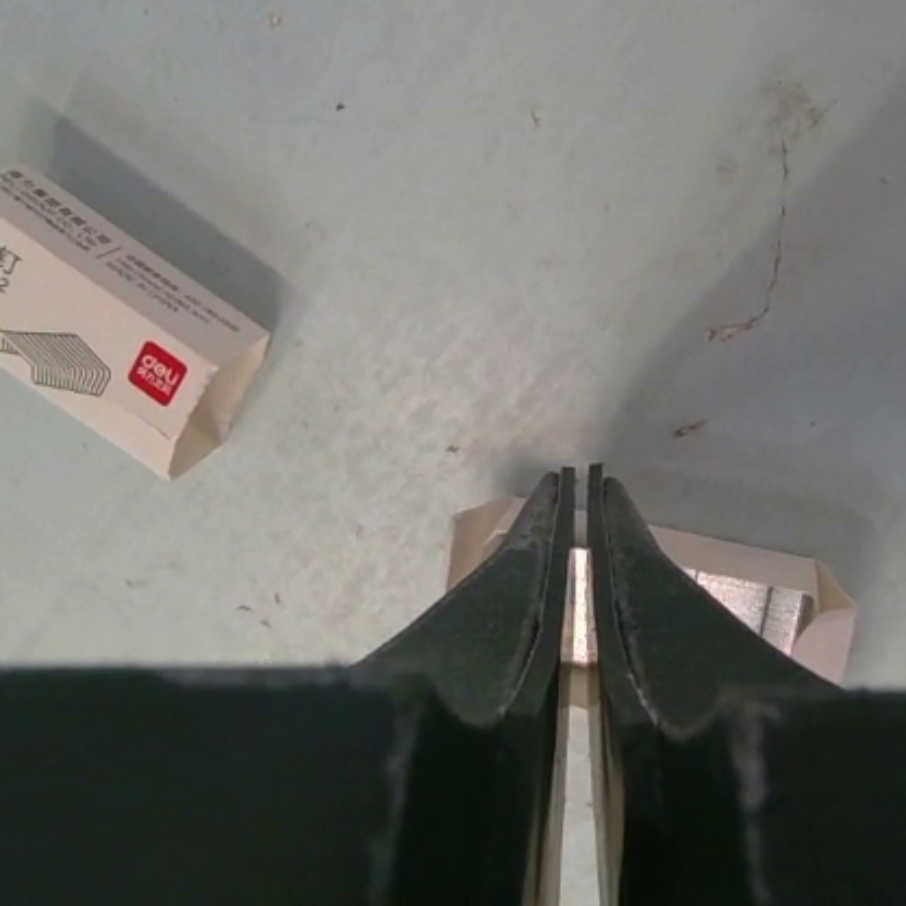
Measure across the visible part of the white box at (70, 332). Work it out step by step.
Physical size ≈ 3.0 cm
Endpoints: (34, 387), (133, 241)
Size in pixels = √((133 - 34)² + (387 - 241)²) = 176 px
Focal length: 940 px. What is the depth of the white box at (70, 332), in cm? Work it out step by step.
Depth = focal length · physical size / size in pixels = 940 · 3.0 / 176 = 16.0 cm
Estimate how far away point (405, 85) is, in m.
0.15
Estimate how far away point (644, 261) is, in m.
0.15
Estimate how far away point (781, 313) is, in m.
0.15
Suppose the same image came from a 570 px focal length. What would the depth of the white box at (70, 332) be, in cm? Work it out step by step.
Depth = focal length · physical size / size in pixels = 570 · 3.0 / 176 = 9.7 cm
